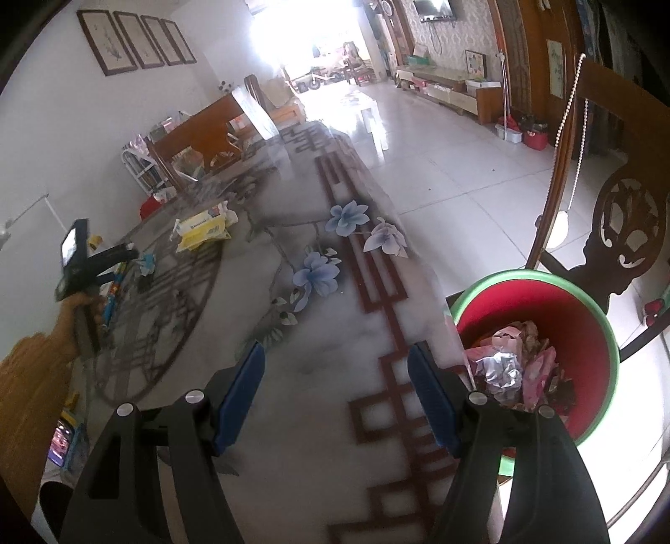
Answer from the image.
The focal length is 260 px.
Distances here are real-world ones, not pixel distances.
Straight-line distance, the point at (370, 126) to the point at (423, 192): 101.9 centimeters.
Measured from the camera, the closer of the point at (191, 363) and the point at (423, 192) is the point at (191, 363).
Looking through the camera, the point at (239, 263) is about 33.4 centimeters away.
